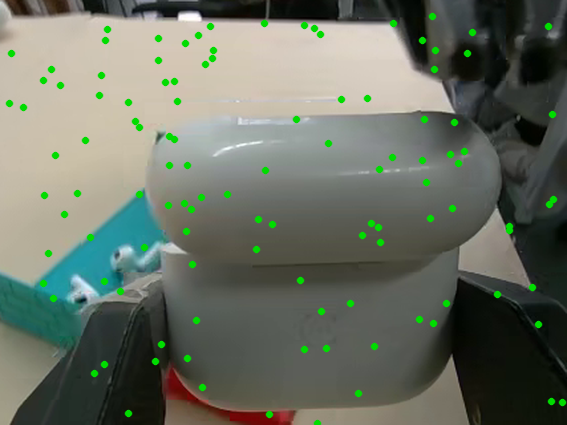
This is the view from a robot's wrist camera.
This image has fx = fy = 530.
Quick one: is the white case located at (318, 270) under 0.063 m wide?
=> yes
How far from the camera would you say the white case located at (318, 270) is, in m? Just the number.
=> 0.083
